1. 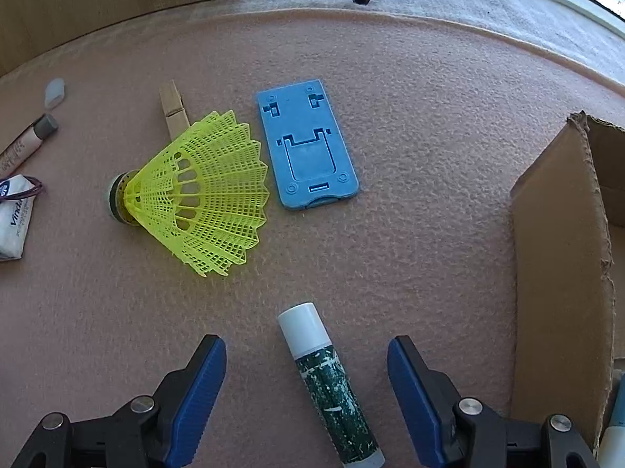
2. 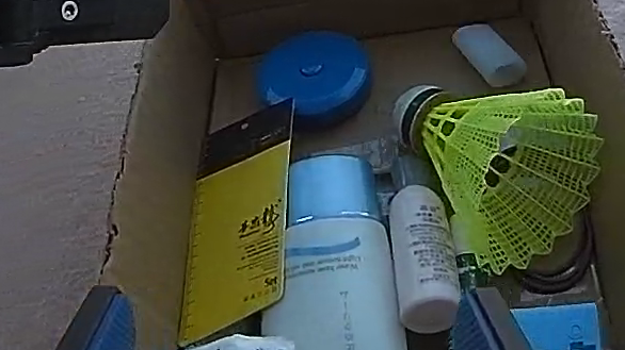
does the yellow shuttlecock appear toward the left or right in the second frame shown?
right

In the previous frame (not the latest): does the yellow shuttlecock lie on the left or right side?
left

